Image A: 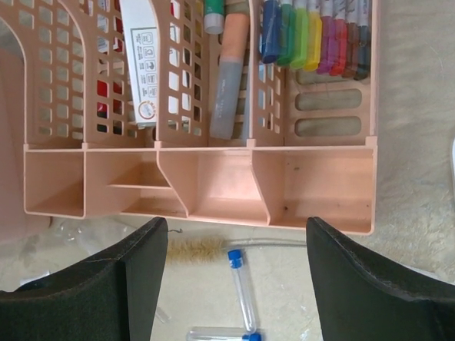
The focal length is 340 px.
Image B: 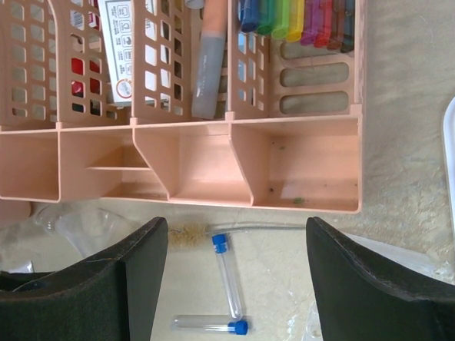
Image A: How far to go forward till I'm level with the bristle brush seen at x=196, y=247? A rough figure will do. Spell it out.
Nine centimetres
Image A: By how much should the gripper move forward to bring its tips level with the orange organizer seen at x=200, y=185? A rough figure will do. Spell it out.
Twelve centimetres
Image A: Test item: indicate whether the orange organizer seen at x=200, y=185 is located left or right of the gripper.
Left
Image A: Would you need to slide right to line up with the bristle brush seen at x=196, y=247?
No
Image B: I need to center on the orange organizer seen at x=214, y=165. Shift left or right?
Left
